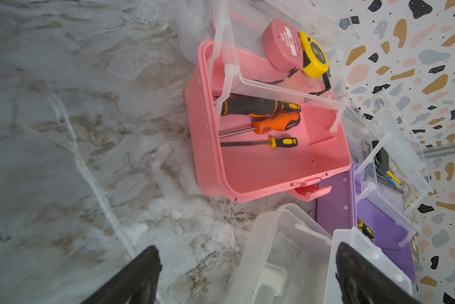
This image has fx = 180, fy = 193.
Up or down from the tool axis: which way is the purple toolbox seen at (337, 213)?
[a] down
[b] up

a

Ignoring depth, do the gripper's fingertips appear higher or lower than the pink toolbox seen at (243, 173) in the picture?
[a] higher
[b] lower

b

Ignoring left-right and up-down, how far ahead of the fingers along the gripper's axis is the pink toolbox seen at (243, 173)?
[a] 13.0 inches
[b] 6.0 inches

b

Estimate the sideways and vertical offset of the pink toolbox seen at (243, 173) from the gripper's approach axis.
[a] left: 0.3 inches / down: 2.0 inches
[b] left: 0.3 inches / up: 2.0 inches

a

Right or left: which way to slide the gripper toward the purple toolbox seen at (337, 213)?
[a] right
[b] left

a

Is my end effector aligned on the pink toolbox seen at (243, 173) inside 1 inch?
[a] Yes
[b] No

b

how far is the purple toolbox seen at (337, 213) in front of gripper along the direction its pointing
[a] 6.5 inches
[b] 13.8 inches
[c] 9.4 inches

a

